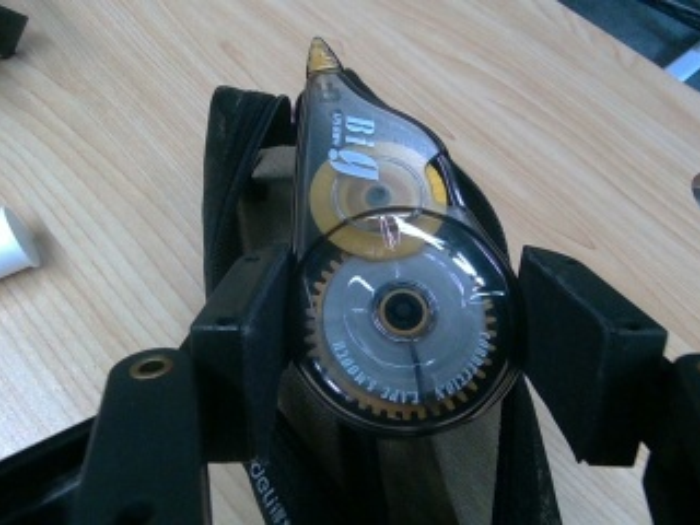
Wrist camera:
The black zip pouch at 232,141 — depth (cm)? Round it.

16cm

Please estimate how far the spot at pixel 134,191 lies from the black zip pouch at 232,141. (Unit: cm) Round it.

9cm

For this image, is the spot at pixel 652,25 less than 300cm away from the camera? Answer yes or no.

yes

